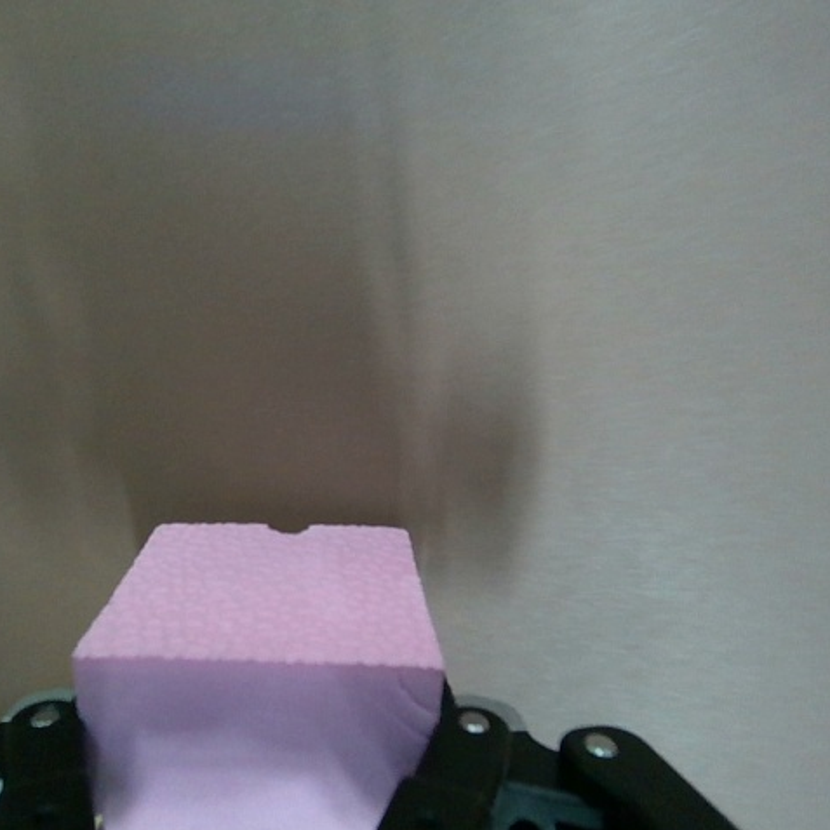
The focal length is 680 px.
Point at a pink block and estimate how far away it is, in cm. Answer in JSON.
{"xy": [258, 669], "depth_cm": 10.7}
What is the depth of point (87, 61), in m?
0.158
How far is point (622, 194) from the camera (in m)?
0.142
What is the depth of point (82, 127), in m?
0.161
